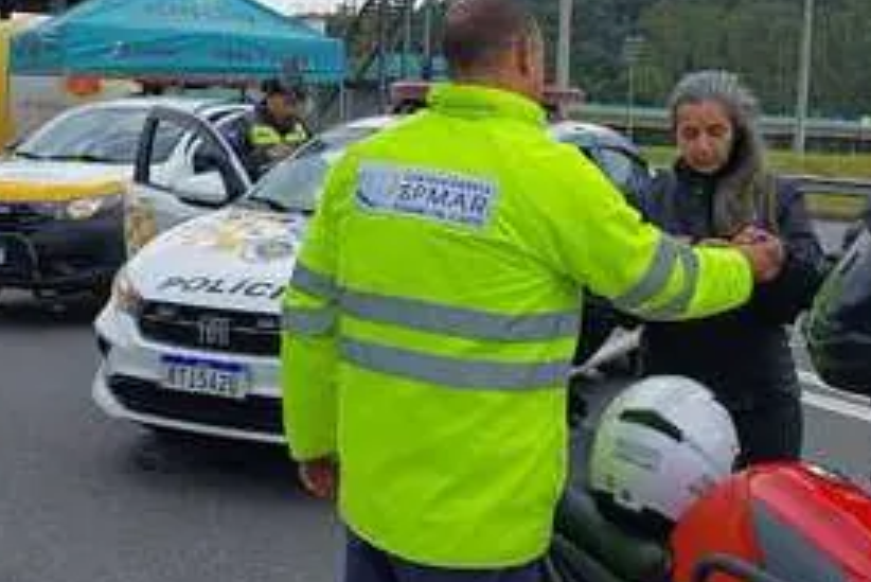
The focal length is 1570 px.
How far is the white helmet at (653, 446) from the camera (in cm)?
305.5
